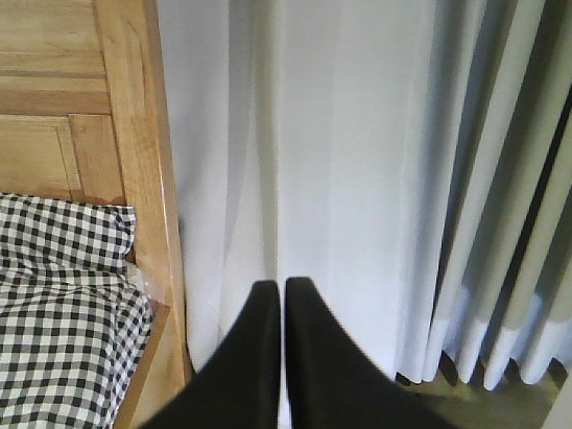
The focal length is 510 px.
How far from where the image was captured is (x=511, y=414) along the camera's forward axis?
1.212 metres

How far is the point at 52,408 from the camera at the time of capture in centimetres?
57.9

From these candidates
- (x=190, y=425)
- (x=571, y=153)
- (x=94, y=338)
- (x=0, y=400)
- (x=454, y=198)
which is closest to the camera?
(x=190, y=425)

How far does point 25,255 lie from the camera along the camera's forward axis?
751 millimetres

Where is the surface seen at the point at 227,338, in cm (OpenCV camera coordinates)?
(-1.0, 2.1, 9.1)

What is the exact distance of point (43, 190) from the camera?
796mm

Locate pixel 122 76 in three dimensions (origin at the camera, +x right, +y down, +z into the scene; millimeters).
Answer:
(-220, -186, 687)

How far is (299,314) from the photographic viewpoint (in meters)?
0.102

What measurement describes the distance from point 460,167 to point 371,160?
8.77 inches

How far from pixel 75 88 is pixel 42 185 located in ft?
0.582

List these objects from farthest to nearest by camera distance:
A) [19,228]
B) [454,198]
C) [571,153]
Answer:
[454,198] → [571,153] → [19,228]

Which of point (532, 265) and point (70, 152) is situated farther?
point (532, 265)

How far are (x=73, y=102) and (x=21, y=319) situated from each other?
0.973 feet

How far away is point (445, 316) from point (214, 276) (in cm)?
51.5

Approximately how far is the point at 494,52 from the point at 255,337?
88.8cm

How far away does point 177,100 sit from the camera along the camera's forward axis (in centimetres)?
83.1

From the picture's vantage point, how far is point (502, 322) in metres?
1.134

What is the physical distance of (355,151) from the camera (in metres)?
0.838

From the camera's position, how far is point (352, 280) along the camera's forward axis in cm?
93.7

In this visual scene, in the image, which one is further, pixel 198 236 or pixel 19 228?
pixel 198 236

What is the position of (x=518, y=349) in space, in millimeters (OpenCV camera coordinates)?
(538, 311, 1238)

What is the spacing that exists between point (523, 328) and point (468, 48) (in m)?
0.689
